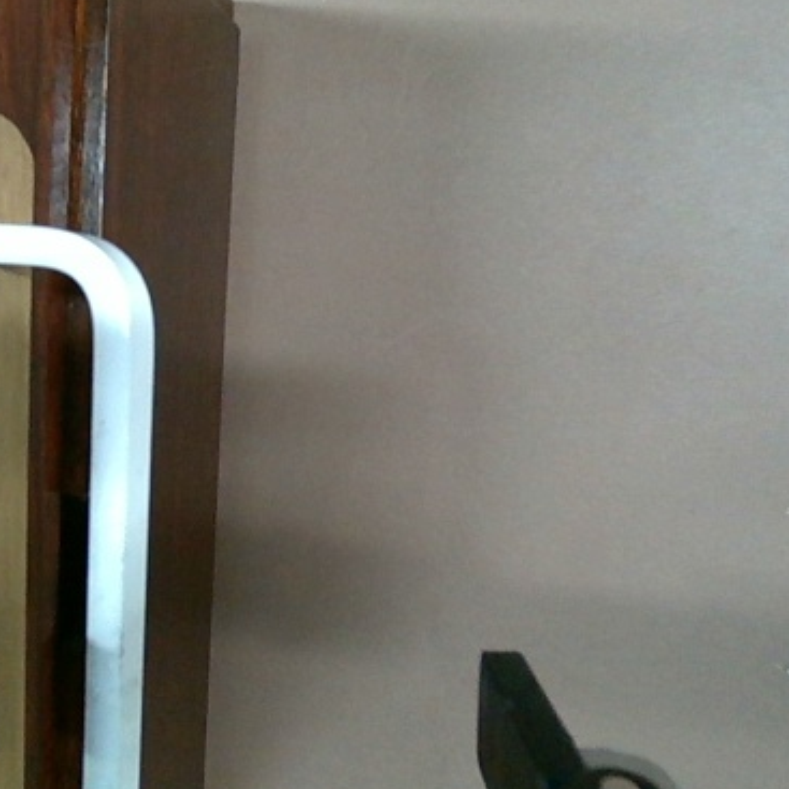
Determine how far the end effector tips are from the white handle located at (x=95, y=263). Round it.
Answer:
9 cm.
